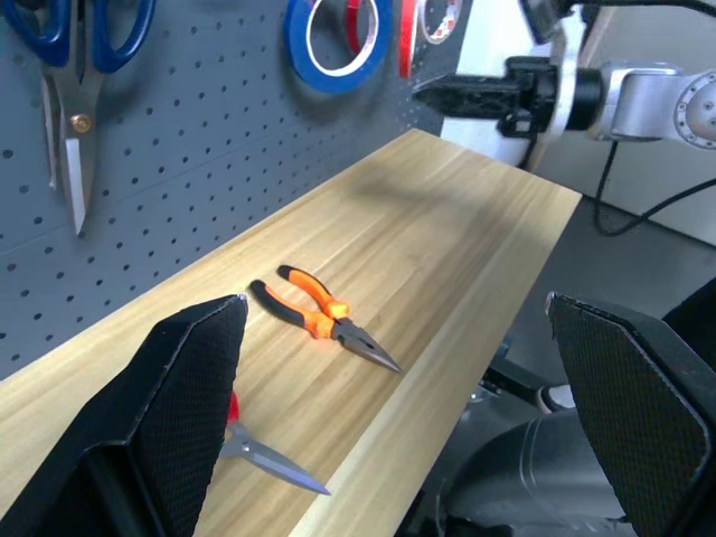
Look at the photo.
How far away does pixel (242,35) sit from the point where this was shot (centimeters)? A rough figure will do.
The depth is 35 centimeters.
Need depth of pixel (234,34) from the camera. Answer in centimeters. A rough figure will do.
Close to 34 centimeters.
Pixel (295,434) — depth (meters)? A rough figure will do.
Around 0.31 meters.
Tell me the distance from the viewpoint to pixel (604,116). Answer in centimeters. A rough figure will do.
It's roughly 38 centimeters from the lens.
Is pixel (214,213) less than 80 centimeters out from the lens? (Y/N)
Y
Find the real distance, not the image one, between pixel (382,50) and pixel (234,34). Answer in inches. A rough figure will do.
6 inches
